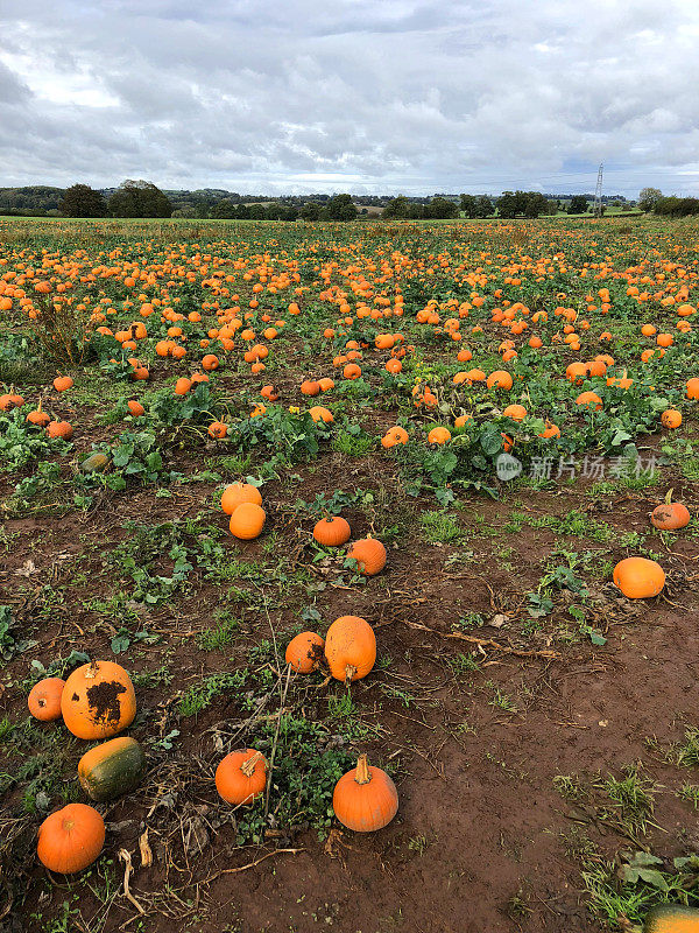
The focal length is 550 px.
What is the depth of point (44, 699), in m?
3.44
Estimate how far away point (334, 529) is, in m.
5.08
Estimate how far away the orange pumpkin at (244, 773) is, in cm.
298.2
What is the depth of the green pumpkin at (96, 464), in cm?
610.2
